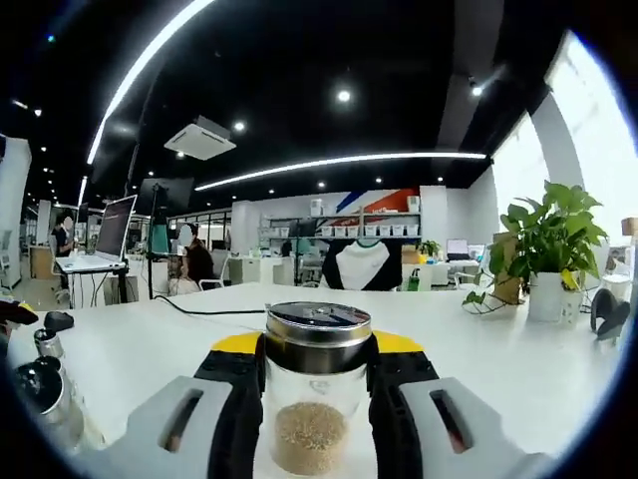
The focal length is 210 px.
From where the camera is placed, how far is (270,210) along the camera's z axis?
578.1 centimetres

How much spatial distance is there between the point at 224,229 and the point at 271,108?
3.721 meters

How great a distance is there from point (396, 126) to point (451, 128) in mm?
978

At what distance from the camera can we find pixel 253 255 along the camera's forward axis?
12.926ft

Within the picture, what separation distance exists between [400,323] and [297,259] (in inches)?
131.62

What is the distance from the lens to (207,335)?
0.375 meters

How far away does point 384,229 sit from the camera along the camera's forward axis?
464.7 centimetres

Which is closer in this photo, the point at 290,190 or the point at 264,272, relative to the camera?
the point at 264,272

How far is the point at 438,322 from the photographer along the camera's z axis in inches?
17.74

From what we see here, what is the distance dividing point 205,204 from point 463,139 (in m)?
6.593

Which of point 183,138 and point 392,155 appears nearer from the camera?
point 183,138

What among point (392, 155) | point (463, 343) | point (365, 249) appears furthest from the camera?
point (392, 155)

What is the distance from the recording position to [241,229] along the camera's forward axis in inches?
212.66

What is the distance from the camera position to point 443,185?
173.30 inches

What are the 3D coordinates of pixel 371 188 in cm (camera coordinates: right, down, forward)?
(147.0, -137.1, 541.2)

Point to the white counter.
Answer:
(518, 369)

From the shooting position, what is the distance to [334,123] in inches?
121.68

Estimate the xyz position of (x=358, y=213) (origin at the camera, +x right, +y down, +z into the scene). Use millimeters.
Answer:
(1009, -632, 4994)
